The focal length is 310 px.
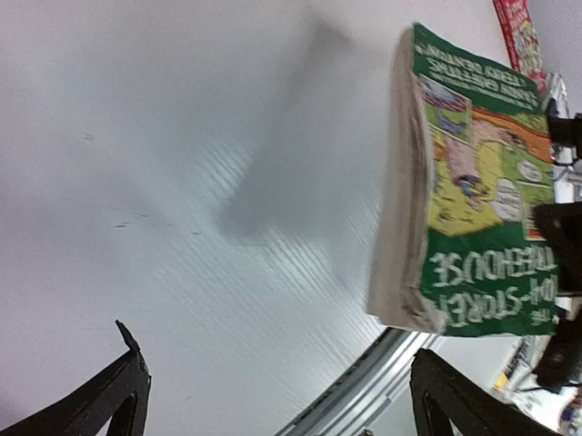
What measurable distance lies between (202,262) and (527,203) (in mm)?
227

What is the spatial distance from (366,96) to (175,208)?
0.189 metres

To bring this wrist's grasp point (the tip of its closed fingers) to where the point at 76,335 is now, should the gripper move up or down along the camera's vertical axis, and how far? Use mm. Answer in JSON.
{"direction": "down", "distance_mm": 39}

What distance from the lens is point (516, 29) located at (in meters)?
0.364

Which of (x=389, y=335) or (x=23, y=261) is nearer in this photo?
(x=23, y=261)

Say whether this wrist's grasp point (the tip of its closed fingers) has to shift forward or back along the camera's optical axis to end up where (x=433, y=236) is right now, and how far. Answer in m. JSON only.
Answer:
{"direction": "forward", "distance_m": 0.064}

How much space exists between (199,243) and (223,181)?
0.048m

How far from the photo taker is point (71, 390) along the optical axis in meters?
0.185

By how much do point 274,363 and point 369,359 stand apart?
130 millimetres

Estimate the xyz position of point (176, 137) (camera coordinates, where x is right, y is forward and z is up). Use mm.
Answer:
(-71, 197, 50)

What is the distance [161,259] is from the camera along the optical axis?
20.7cm

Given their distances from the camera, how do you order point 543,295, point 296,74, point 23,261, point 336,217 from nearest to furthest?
point 543,295, point 23,261, point 296,74, point 336,217

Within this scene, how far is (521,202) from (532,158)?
1.63 inches

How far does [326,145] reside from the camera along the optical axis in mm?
251

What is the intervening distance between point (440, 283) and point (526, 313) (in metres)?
0.065

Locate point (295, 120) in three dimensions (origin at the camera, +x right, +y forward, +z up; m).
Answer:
(0.009, 0.234, 0.072)

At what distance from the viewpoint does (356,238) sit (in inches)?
11.17

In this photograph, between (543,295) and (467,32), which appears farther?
(467,32)

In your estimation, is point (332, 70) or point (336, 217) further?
point (336, 217)

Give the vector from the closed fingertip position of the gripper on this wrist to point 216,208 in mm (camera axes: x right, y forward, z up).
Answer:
(-47, 126, 56)

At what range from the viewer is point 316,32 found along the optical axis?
227 mm

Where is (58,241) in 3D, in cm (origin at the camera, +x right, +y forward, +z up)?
(-15.0, 17.1, -1.9)

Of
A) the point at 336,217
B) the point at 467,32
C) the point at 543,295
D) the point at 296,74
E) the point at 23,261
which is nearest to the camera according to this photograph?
the point at 543,295

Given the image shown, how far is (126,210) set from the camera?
190 millimetres

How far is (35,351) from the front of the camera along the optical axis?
6.62 inches

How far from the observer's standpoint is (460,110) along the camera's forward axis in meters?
0.172

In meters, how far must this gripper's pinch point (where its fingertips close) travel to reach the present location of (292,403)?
0.250
